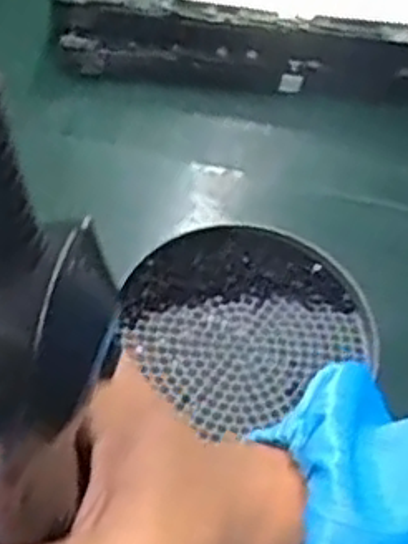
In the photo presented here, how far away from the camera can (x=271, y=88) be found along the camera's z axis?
484 millimetres

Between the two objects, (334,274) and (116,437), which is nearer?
(116,437)

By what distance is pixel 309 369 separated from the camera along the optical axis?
0.403 m

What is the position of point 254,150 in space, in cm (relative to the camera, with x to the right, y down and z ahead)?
(2.5, -5.9, 46.0)

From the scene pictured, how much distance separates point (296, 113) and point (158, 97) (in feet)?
0.228

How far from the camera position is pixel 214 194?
17.96 inches

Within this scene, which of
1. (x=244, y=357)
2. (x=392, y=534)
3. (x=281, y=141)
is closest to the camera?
(x=392, y=534)

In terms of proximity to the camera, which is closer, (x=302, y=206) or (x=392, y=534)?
(x=392, y=534)

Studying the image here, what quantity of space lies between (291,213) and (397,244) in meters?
0.054

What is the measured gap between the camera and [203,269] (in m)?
0.416

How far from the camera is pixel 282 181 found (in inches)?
17.91

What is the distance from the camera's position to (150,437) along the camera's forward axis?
253 millimetres

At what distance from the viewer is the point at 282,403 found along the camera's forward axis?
0.396 metres

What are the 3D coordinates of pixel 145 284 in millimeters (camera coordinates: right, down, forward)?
(-26, 5, 412)

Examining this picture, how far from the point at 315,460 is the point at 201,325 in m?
0.142

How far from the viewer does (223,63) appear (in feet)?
1.554

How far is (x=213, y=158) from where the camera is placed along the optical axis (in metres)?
0.464

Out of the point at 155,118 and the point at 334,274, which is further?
the point at 155,118

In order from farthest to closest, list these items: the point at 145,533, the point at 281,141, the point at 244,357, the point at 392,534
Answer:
the point at 281,141 > the point at 244,357 > the point at 392,534 > the point at 145,533

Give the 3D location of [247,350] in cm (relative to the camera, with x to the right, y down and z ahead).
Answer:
(1.9, 3.4, 40.6)

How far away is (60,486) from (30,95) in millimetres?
279

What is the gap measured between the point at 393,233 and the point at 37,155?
7.12 inches
